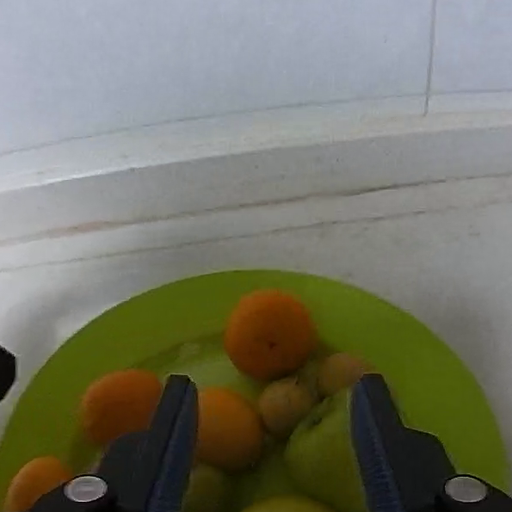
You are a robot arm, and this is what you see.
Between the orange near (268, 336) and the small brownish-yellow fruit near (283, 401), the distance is 3.0 cm.
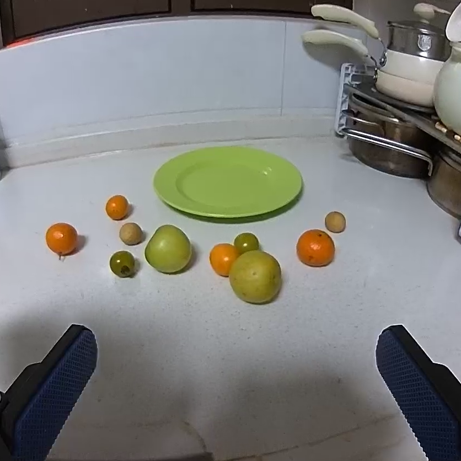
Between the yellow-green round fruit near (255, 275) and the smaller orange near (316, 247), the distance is 8.9 cm.
